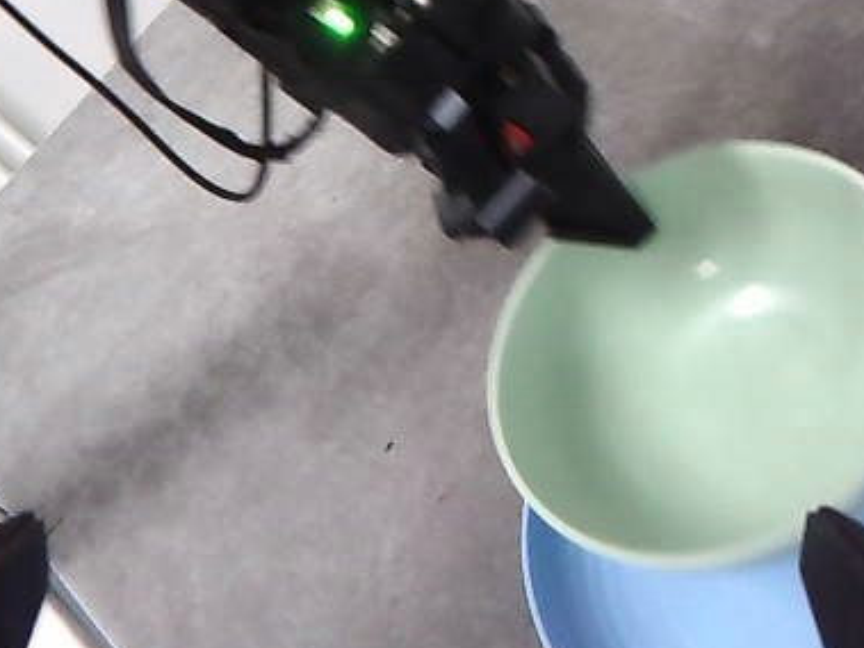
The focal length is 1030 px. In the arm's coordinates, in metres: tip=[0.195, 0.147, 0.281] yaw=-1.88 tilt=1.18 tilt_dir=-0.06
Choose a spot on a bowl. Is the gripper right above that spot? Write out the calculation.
Bowl: at (714, 350)
Going straight down, the gripper lands: below the image
Gap right in the image ≈ 0.006 m
Gap up in the image ≈ 0.163 m
Image right, in the arm's axes = (cos(yaw), sin(yaw)) = (cos(-1.88), sin(-1.88)) = (-0.304, -0.953)
Image up, in the arm's axes = (-sin(yaw), cos(yaw)) = (0.953, -0.304)
Move = gap right × image right + gap up × image up = 0.006 × (-0.304, -0.953) + 0.163 × (0.953, -0.304) = (0.154, -0.055) m
New position = tip + move = (0.195, 0.147) + (0.154, -0.055) = (0.349, 0.092) m
Distance to move = √(0.154² + (-0.055)²) = 0.164 m
Lined up (within 0.02 m)? 0.164 ≥ 0.02, so no
